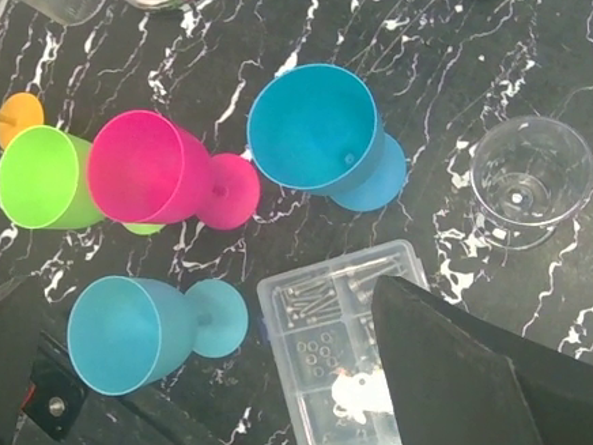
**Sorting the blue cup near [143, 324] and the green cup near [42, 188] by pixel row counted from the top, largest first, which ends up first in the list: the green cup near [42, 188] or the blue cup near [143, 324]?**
The blue cup

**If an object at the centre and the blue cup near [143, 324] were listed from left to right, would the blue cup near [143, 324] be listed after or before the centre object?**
Before

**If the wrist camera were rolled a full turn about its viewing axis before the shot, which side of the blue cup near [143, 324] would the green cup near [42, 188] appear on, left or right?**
Left

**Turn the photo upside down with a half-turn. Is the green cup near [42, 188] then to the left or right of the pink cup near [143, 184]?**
Right

